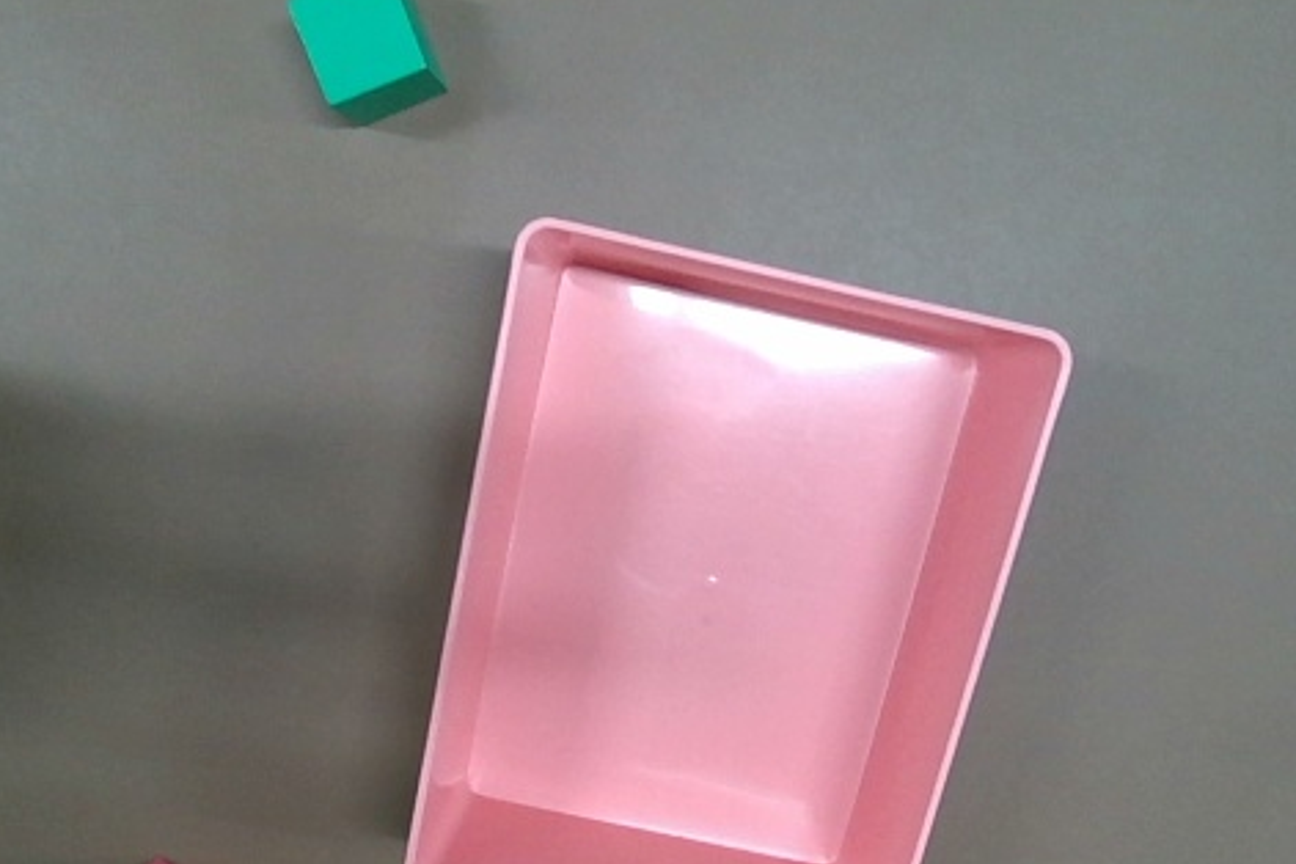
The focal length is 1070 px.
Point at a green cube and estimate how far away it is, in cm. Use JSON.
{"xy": [359, 26], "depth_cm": 46.6}
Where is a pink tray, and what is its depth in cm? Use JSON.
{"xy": [758, 474], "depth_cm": 56.1}
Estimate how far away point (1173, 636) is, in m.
0.577
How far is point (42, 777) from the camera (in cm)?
61.4
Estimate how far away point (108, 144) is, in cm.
52.9
